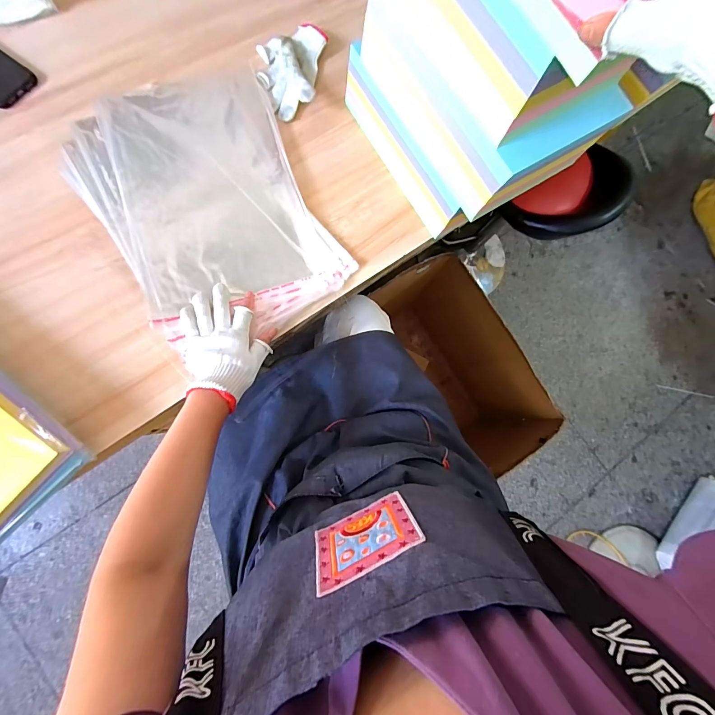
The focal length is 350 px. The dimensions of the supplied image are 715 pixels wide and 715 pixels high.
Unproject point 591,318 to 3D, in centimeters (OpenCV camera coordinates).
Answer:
(101.5, -16.7, 149.7)

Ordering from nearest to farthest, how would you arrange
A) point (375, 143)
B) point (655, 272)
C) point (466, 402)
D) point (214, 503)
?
point (214, 503) → point (375, 143) → point (466, 402) → point (655, 272)

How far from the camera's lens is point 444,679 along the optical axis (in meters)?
0.15

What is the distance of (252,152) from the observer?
1.786 feet

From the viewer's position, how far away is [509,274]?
148.6cm

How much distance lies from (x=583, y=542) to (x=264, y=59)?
5.919ft

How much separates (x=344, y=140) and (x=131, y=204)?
13.91 inches

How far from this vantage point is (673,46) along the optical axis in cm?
22.6

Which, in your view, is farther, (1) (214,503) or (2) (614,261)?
(2) (614,261)

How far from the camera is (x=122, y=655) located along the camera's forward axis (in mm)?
246

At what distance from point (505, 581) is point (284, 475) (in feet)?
1.21

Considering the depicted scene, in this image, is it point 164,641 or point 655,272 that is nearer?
point 164,641

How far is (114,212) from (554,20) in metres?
0.56

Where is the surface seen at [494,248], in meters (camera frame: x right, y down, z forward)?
(0.652, -0.517, 1.647)

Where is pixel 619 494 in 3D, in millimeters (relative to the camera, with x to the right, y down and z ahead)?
(1076, 563, 1421)

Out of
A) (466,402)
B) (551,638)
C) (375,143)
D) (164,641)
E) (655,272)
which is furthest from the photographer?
(655,272)

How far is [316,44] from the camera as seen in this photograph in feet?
1.90

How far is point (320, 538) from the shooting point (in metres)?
0.29

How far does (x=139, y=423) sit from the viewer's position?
1.598 feet

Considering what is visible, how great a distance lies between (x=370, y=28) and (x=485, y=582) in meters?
0.62

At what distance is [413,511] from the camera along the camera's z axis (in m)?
0.27

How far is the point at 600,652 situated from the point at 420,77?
0.56m

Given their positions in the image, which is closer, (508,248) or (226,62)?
(226,62)
